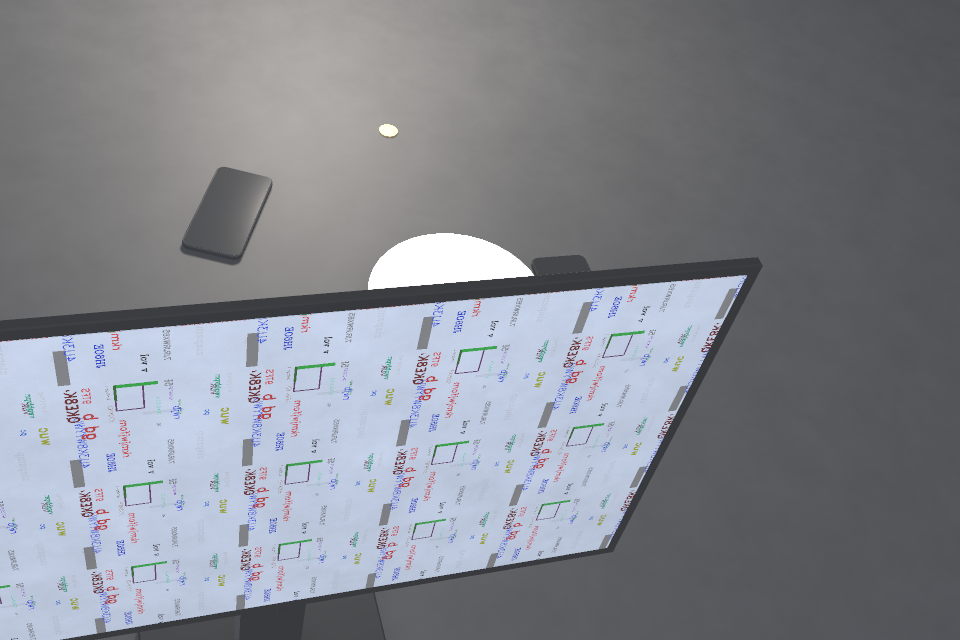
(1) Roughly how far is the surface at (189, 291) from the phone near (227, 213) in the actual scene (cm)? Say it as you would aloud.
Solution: Thirteen centimetres
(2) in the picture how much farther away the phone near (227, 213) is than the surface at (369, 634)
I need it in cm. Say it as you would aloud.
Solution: Thirty-three centimetres
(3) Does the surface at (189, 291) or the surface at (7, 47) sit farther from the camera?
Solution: The surface at (7, 47)
